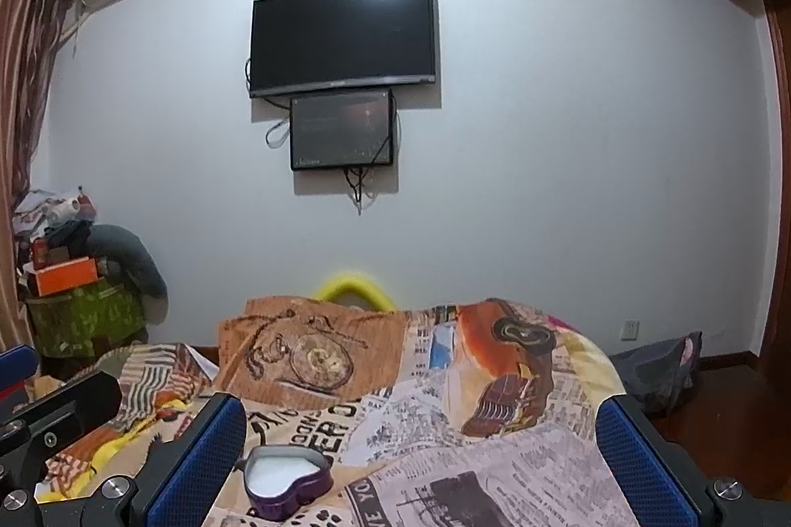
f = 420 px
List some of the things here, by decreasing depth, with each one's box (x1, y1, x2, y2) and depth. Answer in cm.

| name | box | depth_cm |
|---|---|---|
| yellow curved object | [314, 273, 397, 311] | 165.4 |
| black wall-mounted box | [290, 89, 395, 170] | 145.8 |
| black plastic bag | [610, 332, 702, 416] | 140.0 |
| purple heart-shaped box | [239, 445, 333, 522] | 41.0 |

